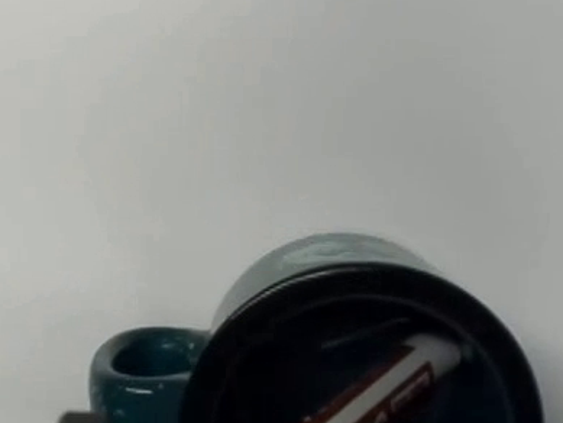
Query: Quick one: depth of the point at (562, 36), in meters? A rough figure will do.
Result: 0.37 m
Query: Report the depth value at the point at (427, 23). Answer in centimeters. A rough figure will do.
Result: 37 cm
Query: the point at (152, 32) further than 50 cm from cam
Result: No
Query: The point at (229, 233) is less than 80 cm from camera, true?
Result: Yes
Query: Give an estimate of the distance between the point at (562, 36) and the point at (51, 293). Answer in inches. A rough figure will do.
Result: 8 in
